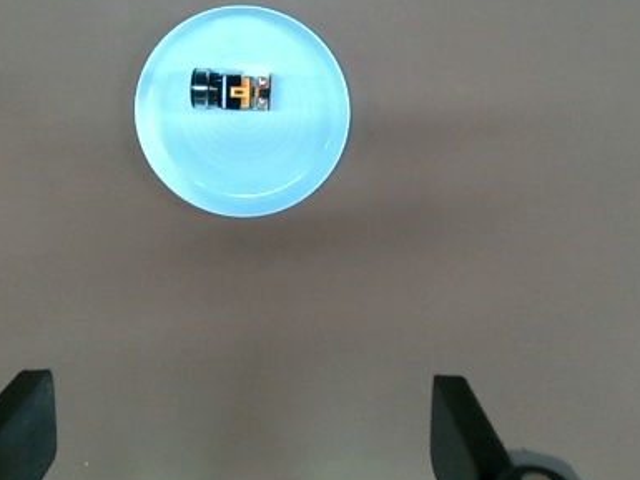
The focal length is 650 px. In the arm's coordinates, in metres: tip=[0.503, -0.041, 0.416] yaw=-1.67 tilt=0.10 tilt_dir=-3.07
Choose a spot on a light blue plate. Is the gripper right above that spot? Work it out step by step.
Light blue plate: pixel (245, 163)
Going straight down, the gripper lands at: (267, 126)
Error right in the image ≈ -0.020 m
Error up in the image ≈ -0.034 m
Image right, in the arm's axes = (cos(yaw), sin(yaw)) = (cos(-1.67), sin(-1.67)) = (-0.099, -0.995)
Image up, in the arm's axes = (-sin(yaw), cos(yaw)) = (0.995, -0.099)
Move = error right × image right + error up × image up = -0.020 × (-0.099, -0.995) + (-0.034) × (0.995, -0.099) = (-0.032, 0.023) m
Goal = tip + move = (0.503, -0.041) + (-0.032, 0.023) = (0.471, -0.018) m
Distance to move = √((-0.032)² + 0.023²) = 0.039 m
Lined up (within 0.02 m)? 0.039 ≥ 0.02, so no
